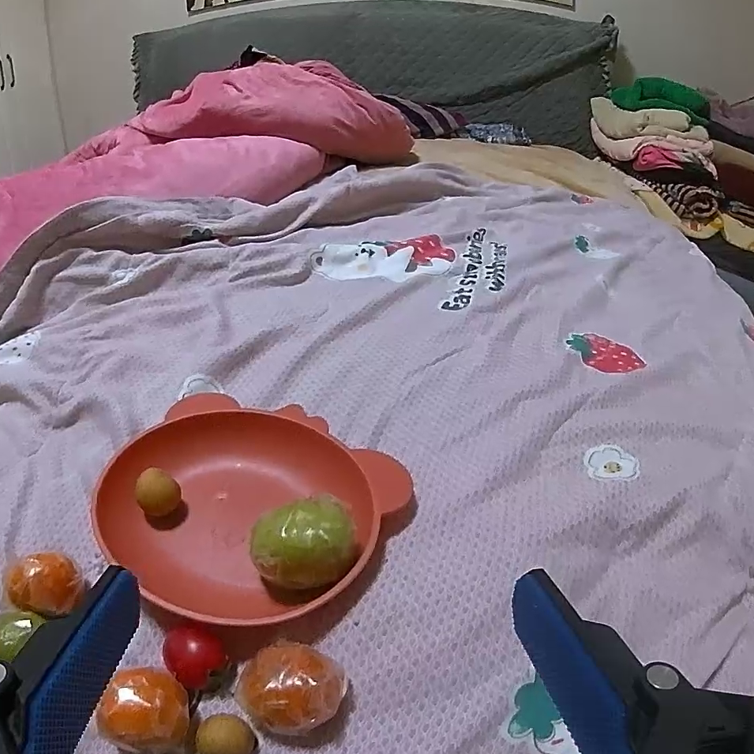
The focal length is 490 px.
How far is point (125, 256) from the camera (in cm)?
46.9
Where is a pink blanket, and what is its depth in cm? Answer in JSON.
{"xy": [241, 148], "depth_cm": 66.8}
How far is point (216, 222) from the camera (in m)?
0.537
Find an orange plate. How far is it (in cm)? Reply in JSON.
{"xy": [236, 461], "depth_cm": 28.6}
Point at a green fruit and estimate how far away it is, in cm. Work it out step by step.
Position in the image: (306, 540)
Edge pixels: (251, 556), (355, 533)
Apparent span = √((355 - 251)² + (556 - 533)²) = 107 px
Real span ≈ 4.8 cm
Distance = focal length × real span / apparent span = 490 × 4.8 / 107 = 22.0 cm
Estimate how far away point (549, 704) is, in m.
0.161
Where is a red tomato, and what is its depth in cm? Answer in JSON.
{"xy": [196, 658], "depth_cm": 18.7}
